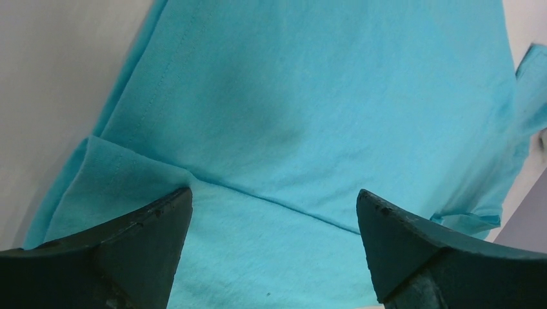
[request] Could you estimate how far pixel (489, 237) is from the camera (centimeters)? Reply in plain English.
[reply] The camera sees pixel (489, 237) at a depth of 62.3 centimeters.
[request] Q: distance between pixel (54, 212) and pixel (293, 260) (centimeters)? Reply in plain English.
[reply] The Euclidean distance from pixel (54, 212) to pixel (293, 260) measures 17.3 centimeters.
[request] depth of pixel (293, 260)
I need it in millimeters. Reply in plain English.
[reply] Seen from the camera, pixel (293, 260) lies at a depth of 235 millimeters.
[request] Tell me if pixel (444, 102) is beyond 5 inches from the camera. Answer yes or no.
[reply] Yes.
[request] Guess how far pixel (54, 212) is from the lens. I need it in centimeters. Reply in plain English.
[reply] In this image, the depth of pixel (54, 212) is roughly 12.1 centimeters.
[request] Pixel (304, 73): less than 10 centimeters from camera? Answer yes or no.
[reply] No.
